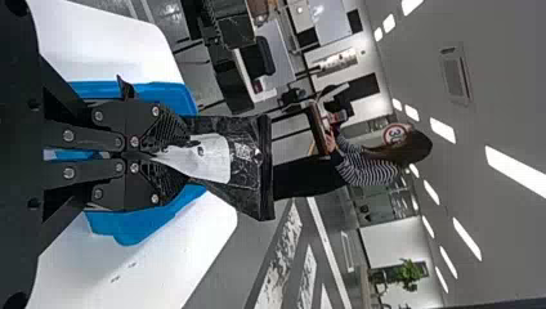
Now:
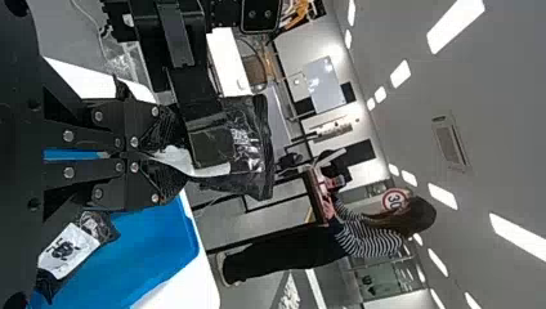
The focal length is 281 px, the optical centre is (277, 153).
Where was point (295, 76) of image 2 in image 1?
[298, 4]
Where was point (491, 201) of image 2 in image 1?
[489, 135]
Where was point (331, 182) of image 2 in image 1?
[334, 117]
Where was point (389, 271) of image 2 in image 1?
[385, 200]
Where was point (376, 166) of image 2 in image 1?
[380, 101]
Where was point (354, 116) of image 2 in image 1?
[360, 48]
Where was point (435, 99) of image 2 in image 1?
[447, 29]
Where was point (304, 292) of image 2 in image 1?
[306, 218]
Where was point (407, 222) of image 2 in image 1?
[404, 154]
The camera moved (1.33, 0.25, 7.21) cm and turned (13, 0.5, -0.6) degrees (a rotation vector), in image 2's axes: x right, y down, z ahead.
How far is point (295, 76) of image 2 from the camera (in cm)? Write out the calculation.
Match in image 1: (298, 4)
Lens distortion: small
With the camera's turn undone = (298, 4) rotated by (-13, -0.5, 0.6) degrees = (295, 78)
Shift in y = 78 − 76 = 2 px, too small to triangulate
Depth ≈ 683.6 cm
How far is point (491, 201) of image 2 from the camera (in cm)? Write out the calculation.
Match in image 1: (489, 135)
Lens distortion: small
With the camera's turn undone = (489, 135) rotated by (-13, -0.5, 0.6) degrees = (488, 201)
Shift in x = 488 − 491 = -3 px, too small to triangulate
Depth ≈ 334.1 cm
